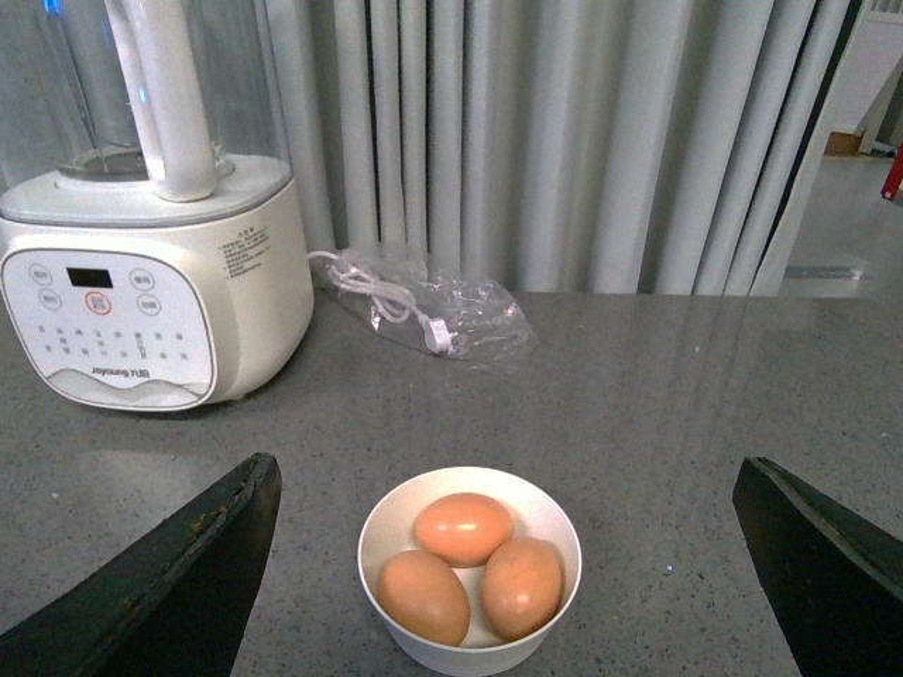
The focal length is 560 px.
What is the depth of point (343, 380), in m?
0.51
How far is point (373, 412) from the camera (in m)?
0.47
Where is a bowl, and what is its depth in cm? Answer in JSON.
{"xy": [387, 535], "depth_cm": 31.7}
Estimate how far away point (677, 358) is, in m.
0.56
